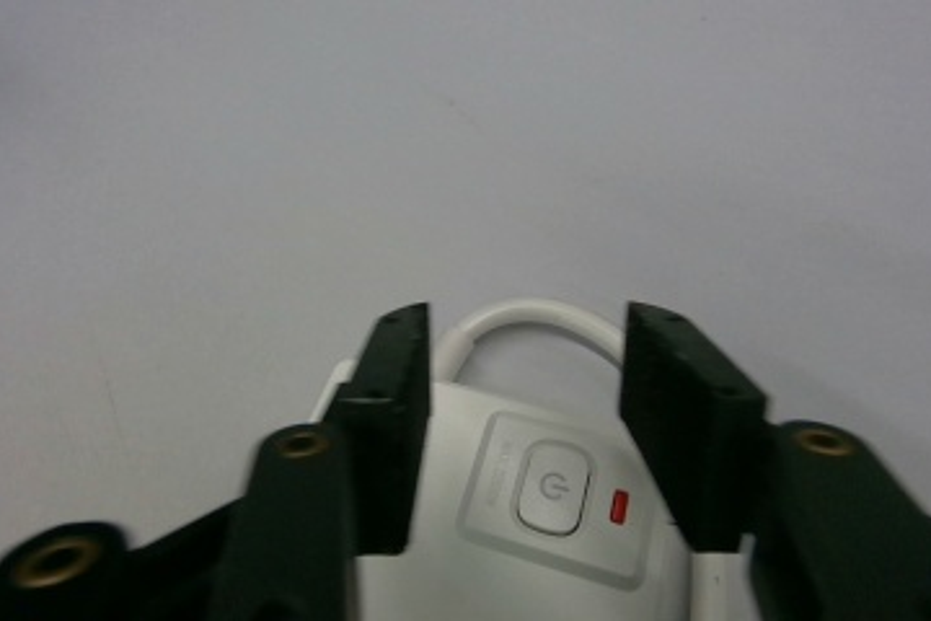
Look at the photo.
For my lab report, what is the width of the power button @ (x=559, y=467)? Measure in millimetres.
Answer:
13 millimetres
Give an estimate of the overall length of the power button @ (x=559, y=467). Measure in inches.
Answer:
0.7 inches
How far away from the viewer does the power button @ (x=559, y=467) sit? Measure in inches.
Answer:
4.7 inches
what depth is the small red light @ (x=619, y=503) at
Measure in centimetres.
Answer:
11.3 centimetres
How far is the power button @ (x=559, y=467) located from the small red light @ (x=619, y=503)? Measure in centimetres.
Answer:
1.4 centimetres
